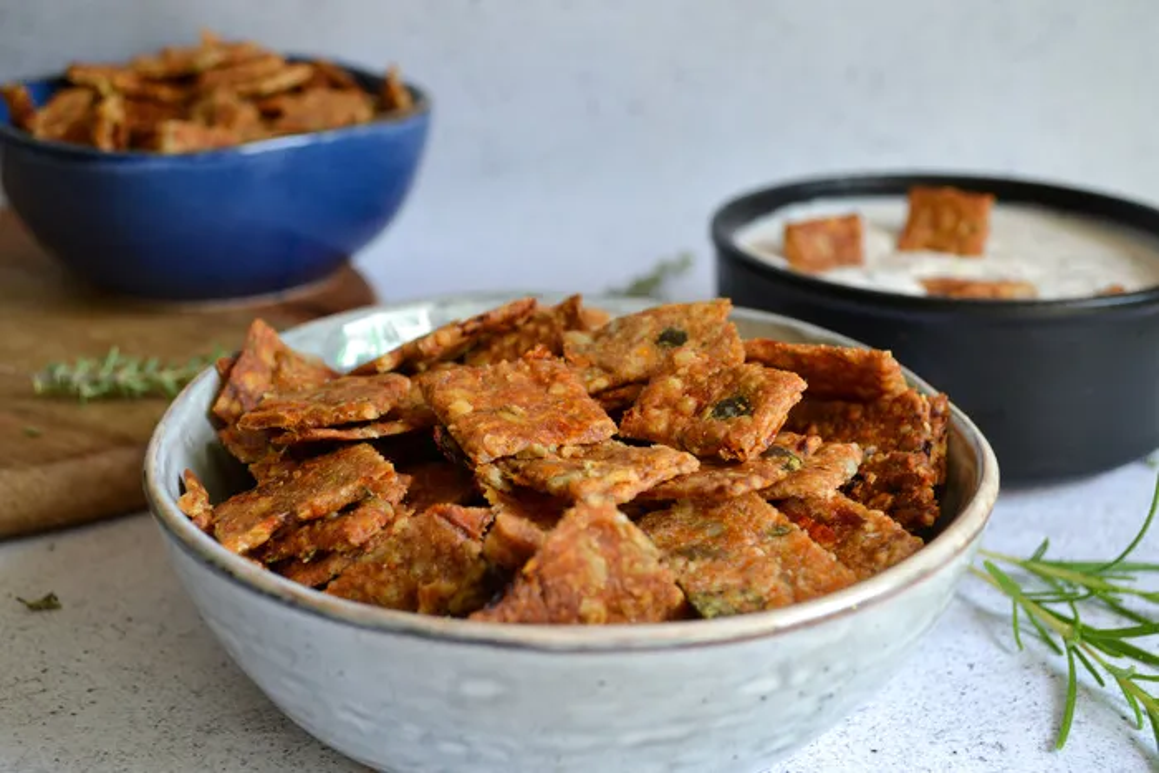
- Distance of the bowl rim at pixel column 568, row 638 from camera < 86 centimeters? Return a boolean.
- True
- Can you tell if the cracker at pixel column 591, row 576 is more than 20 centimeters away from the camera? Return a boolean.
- True
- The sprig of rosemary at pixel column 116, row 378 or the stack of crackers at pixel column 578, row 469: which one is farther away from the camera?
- The sprig of rosemary
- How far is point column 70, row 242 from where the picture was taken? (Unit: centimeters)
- Around 60.2 centimeters
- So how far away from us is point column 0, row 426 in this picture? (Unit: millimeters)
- Around 522 millimeters
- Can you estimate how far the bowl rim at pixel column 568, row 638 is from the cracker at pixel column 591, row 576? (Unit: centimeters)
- Around 2.0 centimeters
